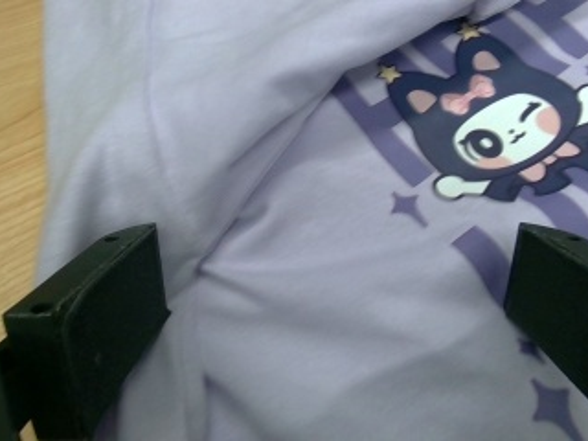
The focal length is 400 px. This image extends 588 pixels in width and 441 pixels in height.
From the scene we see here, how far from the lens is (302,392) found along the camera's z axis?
8.2 cm

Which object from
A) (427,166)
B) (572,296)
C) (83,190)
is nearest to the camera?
(572,296)

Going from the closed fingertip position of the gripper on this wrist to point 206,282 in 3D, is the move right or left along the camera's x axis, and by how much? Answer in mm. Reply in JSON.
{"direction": "left", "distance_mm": 31}

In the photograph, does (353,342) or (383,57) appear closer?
(353,342)

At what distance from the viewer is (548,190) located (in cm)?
11.3

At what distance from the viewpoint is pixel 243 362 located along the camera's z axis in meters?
0.086

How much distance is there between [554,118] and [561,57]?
0.026 m

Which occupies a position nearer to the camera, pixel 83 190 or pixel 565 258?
pixel 565 258

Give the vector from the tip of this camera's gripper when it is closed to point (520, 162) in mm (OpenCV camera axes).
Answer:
(56, -25, 3)

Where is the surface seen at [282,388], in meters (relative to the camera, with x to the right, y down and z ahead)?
(-0.002, 0.035, 0.083)

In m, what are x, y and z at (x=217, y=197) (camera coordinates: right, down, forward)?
(-0.018, -0.006, 0.096)

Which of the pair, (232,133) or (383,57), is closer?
(232,133)

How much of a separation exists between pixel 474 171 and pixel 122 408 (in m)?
0.108

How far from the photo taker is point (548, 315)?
0.255 ft

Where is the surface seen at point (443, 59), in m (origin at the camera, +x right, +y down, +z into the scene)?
(0.050, -0.054, 0.132)

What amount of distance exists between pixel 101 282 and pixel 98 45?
8.8 cm

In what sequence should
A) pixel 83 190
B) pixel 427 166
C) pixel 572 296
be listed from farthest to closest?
pixel 427 166 > pixel 83 190 > pixel 572 296

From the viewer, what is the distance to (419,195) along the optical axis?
0.370 feet

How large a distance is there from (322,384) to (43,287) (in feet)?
0.182

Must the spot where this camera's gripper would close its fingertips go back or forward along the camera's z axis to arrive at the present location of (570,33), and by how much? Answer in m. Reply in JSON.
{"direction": "forward", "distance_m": 0.021}

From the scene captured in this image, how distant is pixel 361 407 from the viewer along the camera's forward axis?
0.081 metres

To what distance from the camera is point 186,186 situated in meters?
0.094

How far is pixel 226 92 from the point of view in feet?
0.326

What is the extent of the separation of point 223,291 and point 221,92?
0.049 metres

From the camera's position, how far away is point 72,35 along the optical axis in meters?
0.127

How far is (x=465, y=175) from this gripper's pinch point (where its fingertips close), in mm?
45

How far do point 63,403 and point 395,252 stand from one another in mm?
71
